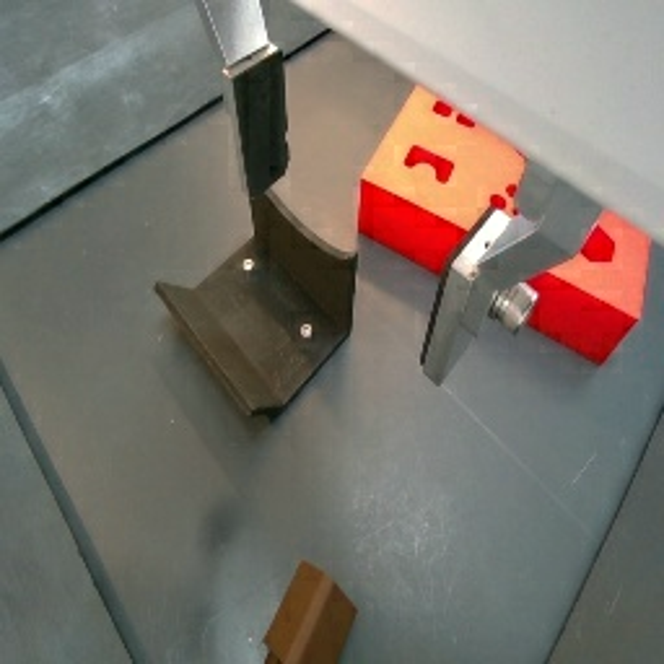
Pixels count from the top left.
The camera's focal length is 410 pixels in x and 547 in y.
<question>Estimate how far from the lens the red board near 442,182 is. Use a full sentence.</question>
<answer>From the lens, the red board near 442,182 is about 0.353m away.</answer>
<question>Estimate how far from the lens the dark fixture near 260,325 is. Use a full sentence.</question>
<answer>From the lens, the dark fixture near 260,325 is about 0.339m away.</answer>
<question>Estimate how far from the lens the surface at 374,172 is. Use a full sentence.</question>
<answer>From the lens, the surface at 374,172 is about 0.359m away.</answer>
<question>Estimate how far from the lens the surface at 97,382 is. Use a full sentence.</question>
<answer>From the lens, the surface at 97,382 is about 0.323m away.</answer>
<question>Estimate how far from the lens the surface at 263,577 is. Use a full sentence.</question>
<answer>From the lens, the surface at 263,577 is about 0.263m away.</answer>
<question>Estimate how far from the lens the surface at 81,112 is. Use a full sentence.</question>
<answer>From the lens, the surface at 81,112 is about 0.412m away.</answer>
